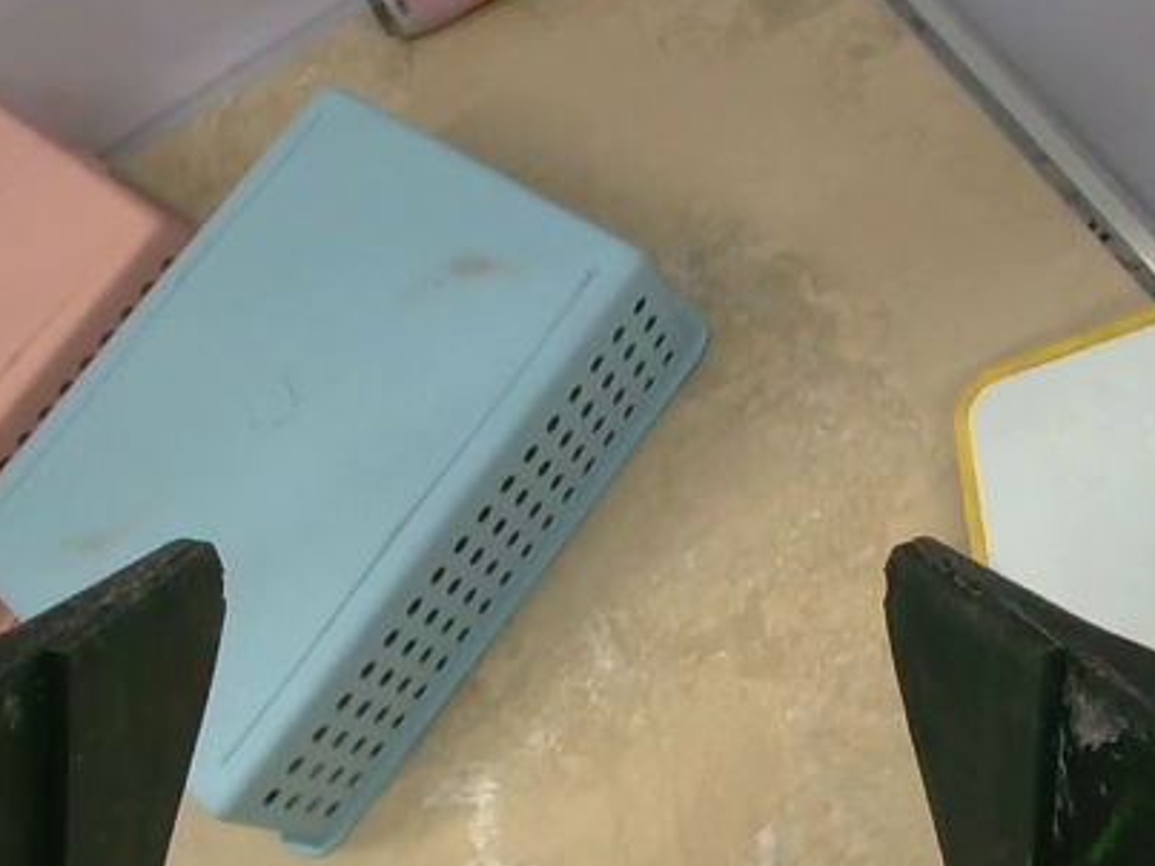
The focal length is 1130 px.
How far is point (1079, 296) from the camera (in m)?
0.47
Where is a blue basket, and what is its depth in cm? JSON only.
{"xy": [399, 365], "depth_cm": 44.9}
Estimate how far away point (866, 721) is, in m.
0.43
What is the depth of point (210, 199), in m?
0.62
